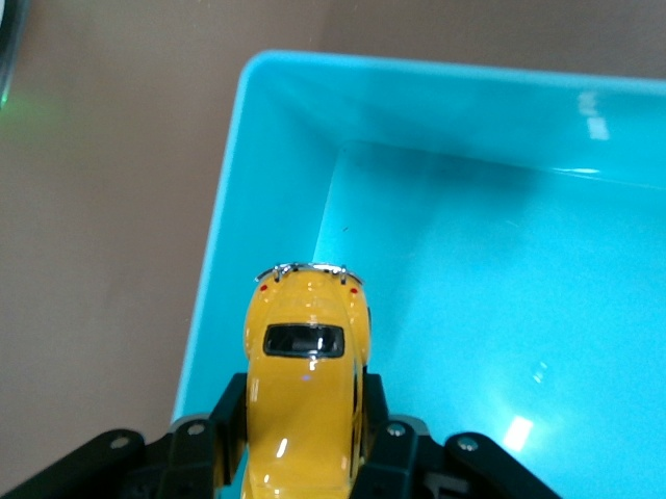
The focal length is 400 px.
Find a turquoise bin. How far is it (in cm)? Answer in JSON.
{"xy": [491, 200], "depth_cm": 24.0}
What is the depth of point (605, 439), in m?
0.221
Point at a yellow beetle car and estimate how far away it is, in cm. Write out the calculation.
Position in the image: (308, 312)
Edges: (248, 380), (362, 382)
Span in pixels = sqrt((362 - 248)^2 + (382 - 380)^2) = 114 px
True span ≈ 3.8 cm
Depth = focal length * true span / span in pixels = 400 * 3.8 / 114 = 13.3 cm
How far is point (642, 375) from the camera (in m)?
0.215
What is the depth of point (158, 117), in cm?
33.3
